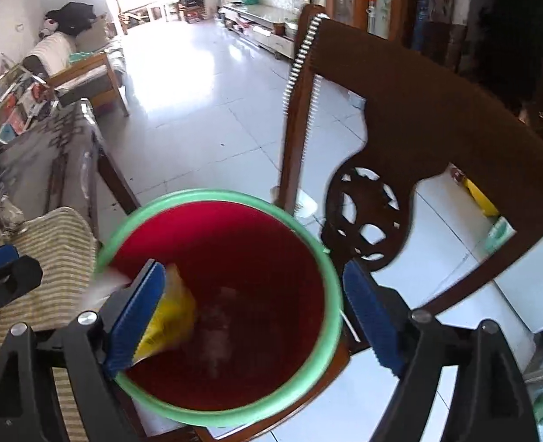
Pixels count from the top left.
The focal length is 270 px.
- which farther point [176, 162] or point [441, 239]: Point [176, 162]
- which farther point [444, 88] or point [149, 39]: Point [149, 39]
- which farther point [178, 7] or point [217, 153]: Point [178, 7]
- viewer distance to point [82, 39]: 198 cm
